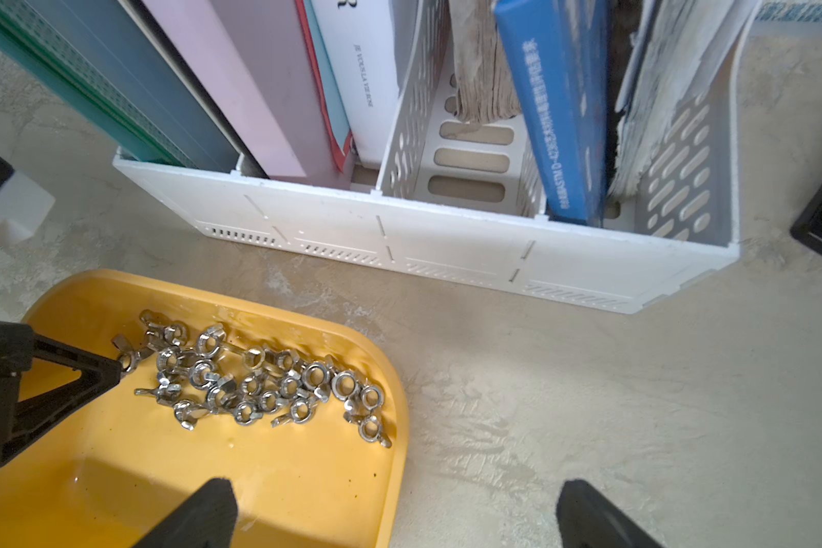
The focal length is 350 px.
Is the white divided file holder at 489,242 further left than the gripper is? Answer yes or no.
Answer:
no
Which vertical adjustment, up or down in the camera picture, aims the jaws straight at the white divided file holder at 489,242?
Answer:
up
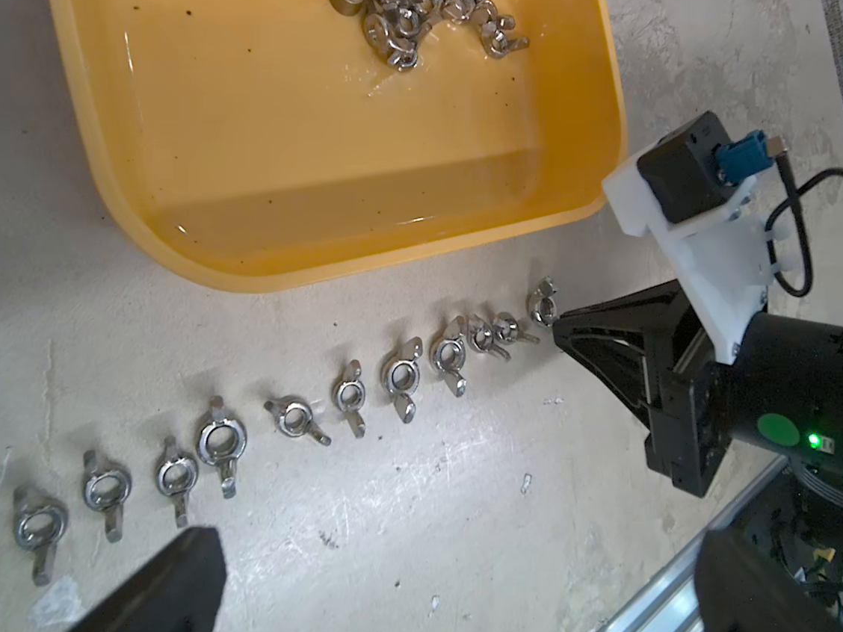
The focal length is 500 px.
Is the yellow box at 287,164 further left than the gripper is? Answer yes or no.
Answer:
yes
Which vertical adjustment, up or down in the camera picture, aims the jaws straight at the yellow box at 287,164?
Answer:
up
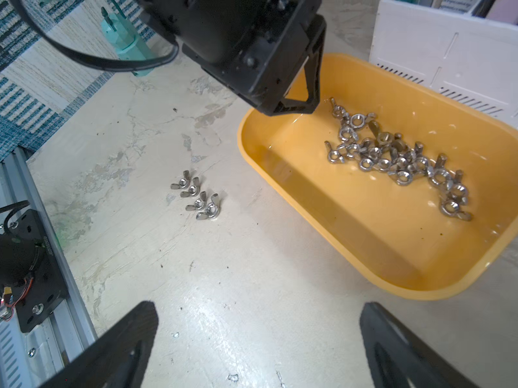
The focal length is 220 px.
Is the yellow box at 422,253 further left than the gripper is? Answer yes or no.
Answer:
no
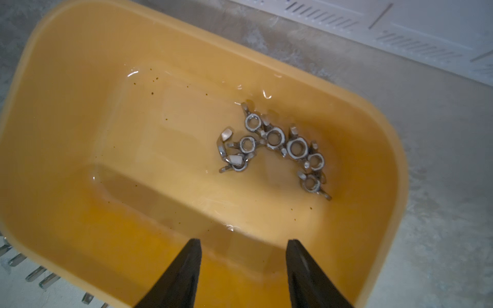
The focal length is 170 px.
Is the shallow yellow-orange plastic storage box at 129,89 further left than the gripper is? Answer yes or no.
Answer:
yes
